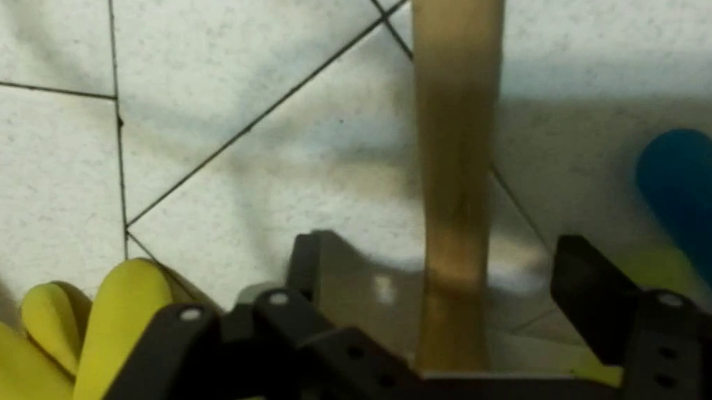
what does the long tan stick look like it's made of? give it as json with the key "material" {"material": "wood"}
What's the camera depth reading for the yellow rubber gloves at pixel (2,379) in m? 0.152 meters
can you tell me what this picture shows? a black gripper is over a pale speckled surface with dark lines, with a long wooden stick between its jaws, something yellow that looks like rubber gloves on the left and a rounded blue object on the right.
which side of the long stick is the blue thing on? to its right
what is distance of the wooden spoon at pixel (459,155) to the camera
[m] 0.145 meters
